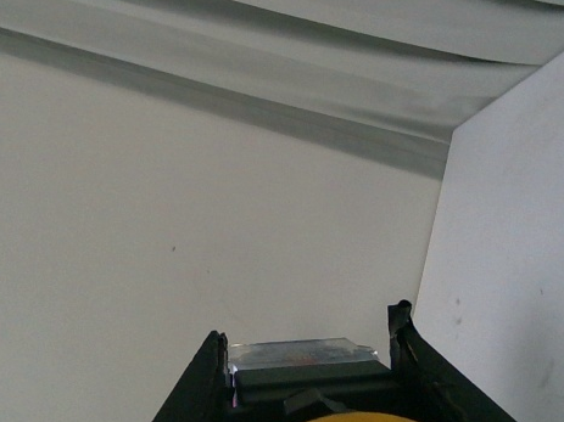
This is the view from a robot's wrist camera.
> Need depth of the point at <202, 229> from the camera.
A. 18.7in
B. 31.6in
B
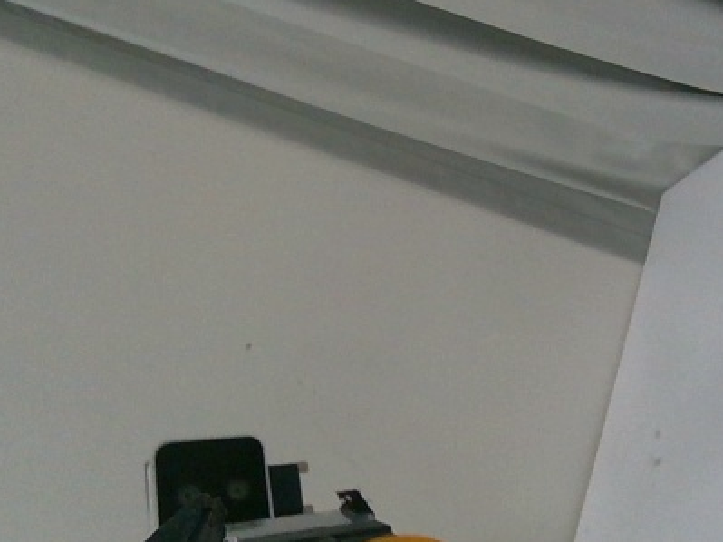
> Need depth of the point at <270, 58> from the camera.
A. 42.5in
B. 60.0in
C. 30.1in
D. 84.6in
C
